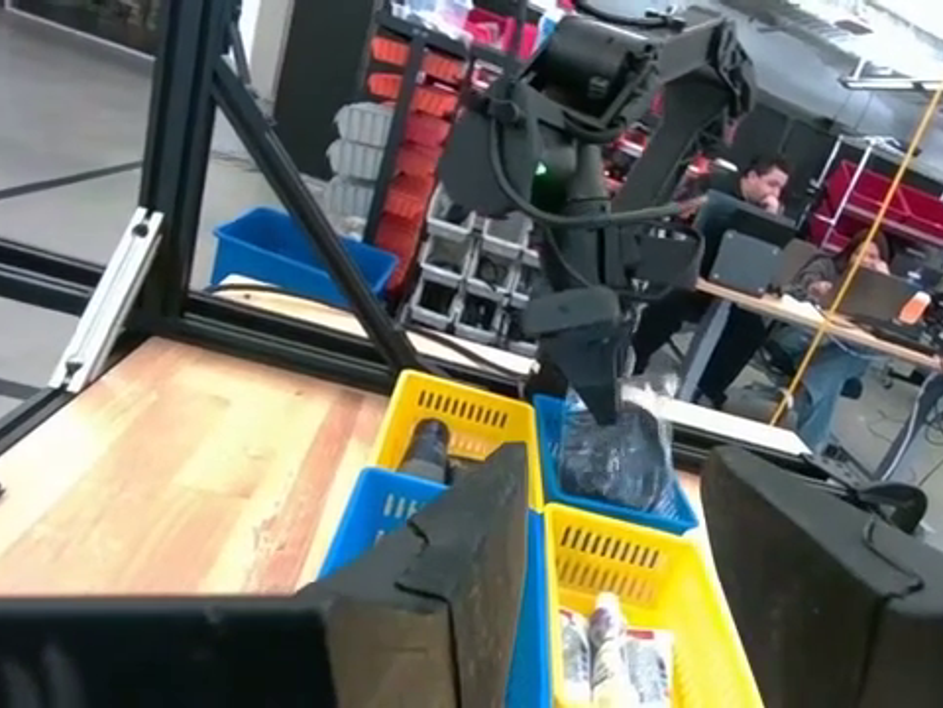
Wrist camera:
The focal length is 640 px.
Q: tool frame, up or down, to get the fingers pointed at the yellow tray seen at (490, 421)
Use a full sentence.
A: In the end effector's frame, pointing straight at the yellow tray seen at (490, 421) requires the gripper to move down.
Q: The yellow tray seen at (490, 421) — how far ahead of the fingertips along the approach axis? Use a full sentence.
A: The approach-axis offset between the TCP and the yellow tray seen at (490, 421) is 0.379 m.
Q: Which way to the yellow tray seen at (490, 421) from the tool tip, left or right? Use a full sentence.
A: Measured against the claw, the yellow tray seen at (490, 421) lies left.
